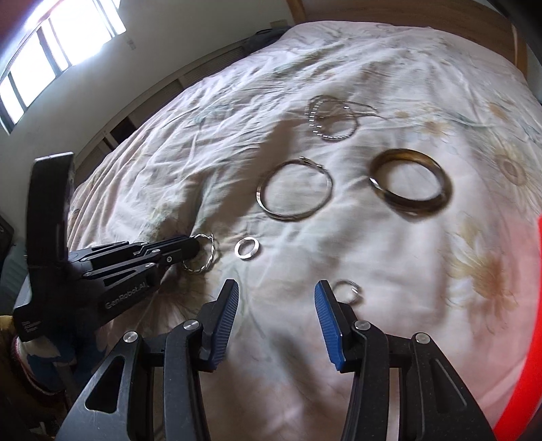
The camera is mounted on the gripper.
- depth to the spot at pixel [438, 214]: 5 in
- true distance the spot at pixel [224, 321] to the spot at pixel [303, 255]: 3 in
- proximity winner the spot at pixel [303, 255] vs the spot at pixel [224, 321]: The spot at pixel [224, 321]
- the spot at pixel [221, 227] z-depth: 7 in
- 3D dist the spot at pixel [451, 244] to the spot at pixel [385, 211]: 2 in
- the spot at pixel [438, 214] ↔ the spot at pixel [136, 270] distance: 9 in
